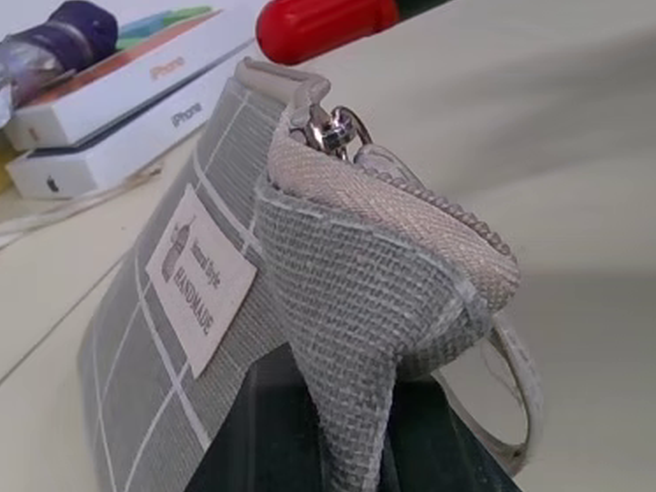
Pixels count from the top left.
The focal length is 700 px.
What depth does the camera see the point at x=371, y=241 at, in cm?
6.6 cm

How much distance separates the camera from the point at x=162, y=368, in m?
0.161 m

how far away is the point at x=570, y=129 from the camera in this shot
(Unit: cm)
31.1 cm

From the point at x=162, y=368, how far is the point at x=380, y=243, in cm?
10.9 cm

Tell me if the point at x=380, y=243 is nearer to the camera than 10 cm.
Yes

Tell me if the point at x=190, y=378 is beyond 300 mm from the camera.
No

